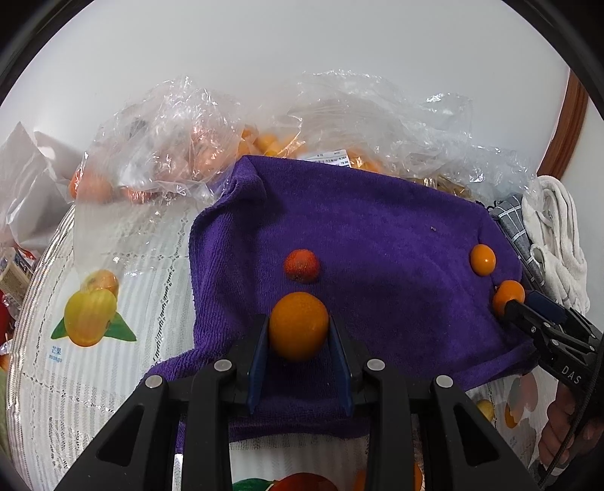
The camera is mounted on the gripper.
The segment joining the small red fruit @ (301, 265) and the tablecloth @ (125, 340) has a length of 13.1 centimeters.
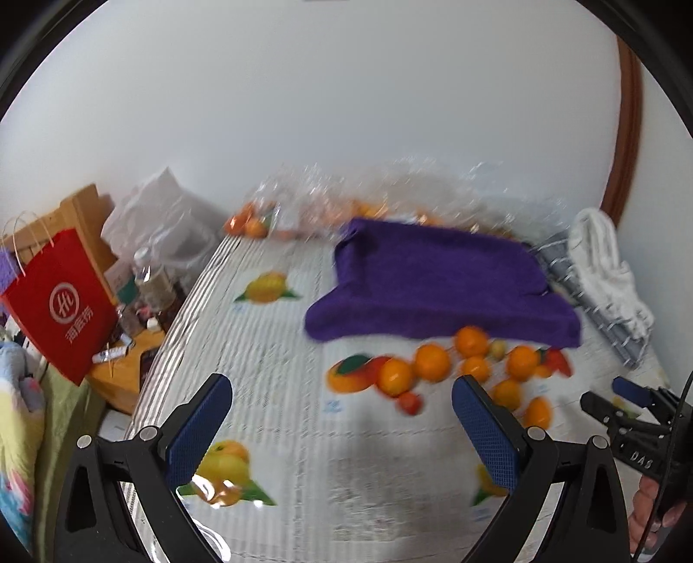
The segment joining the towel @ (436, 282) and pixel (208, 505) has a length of 37.7 centimeters.
